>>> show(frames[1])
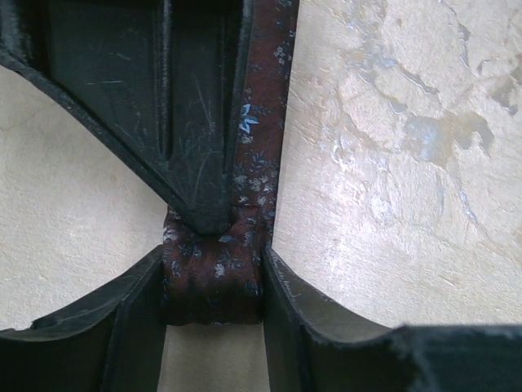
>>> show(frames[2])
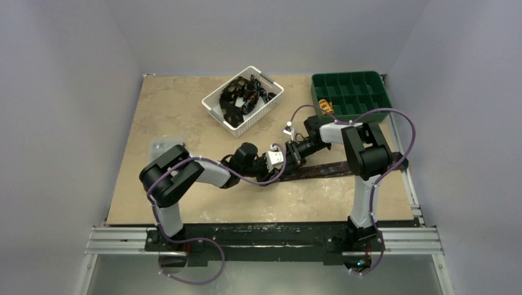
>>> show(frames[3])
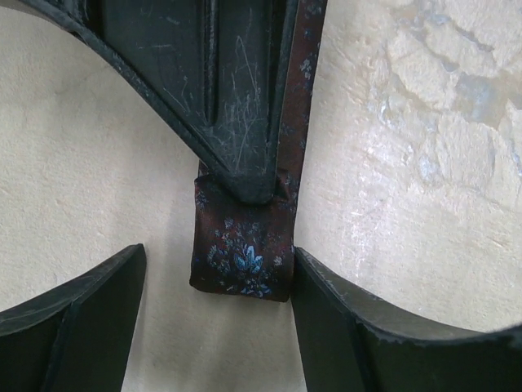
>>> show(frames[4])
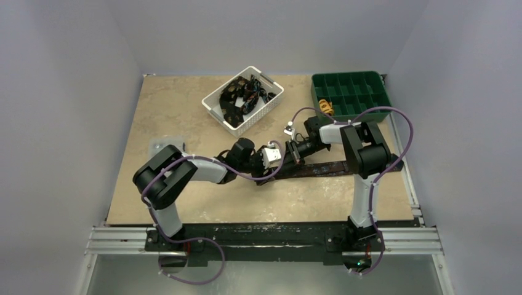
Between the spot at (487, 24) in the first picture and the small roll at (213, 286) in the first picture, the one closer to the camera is the small roll at (213, 286) in the first picture.
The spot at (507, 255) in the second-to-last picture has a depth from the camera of 17 centimeters.
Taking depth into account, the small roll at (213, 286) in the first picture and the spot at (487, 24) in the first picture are 21 centimeters apart.
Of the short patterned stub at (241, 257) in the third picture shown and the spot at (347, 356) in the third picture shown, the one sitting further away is the short patterned stub at (241, 257) in the third picture shown.
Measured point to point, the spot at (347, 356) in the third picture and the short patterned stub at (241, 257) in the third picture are 5 centimeters apart.
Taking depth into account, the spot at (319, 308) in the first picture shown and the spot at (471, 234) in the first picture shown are 12 centimeters apart.
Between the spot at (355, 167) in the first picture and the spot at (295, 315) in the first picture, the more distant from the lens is the spot at (355, 167) in the first picture.
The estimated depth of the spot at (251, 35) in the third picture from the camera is 10 centimeters.
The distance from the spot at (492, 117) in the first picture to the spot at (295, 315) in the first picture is 17 centimeters.
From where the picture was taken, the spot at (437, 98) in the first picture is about 19 centimeters away.
